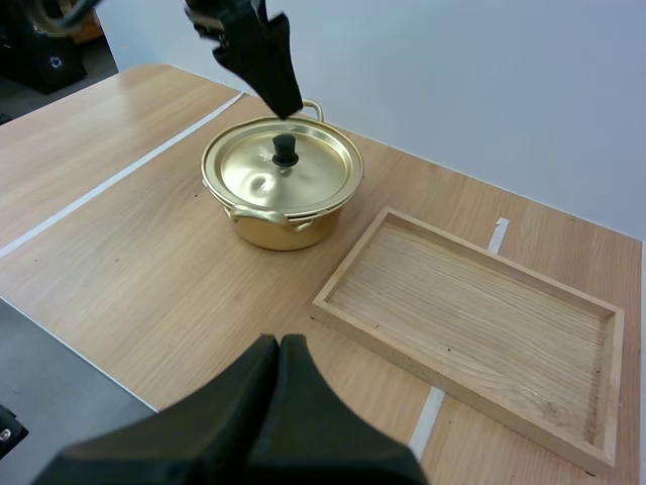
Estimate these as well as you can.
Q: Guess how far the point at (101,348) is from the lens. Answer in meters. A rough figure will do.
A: Around 0.34 meters
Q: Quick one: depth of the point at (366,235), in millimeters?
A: Around 419 millimeters
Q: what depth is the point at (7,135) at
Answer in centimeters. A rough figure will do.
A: Around 53 centimeters
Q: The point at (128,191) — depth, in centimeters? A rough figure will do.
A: Around 48 centimeters
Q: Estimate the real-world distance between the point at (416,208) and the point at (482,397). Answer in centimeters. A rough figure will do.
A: Around 24 centimeters
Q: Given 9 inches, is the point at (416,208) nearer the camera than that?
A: No
